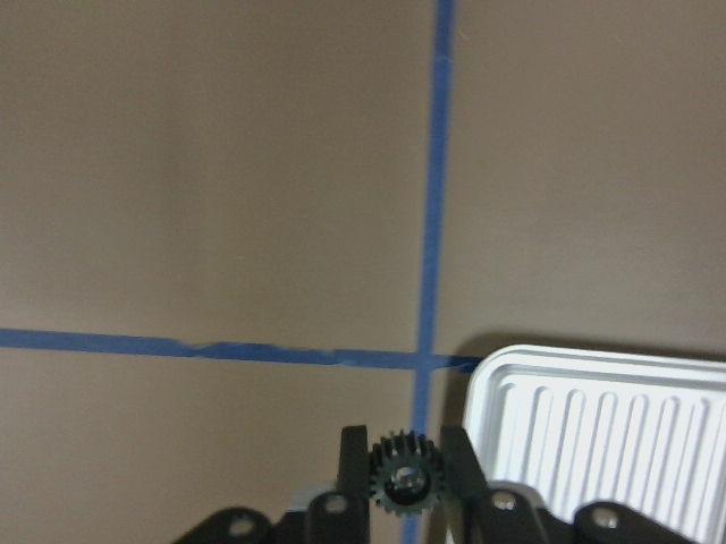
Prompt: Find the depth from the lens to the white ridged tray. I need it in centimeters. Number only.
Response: 31.4

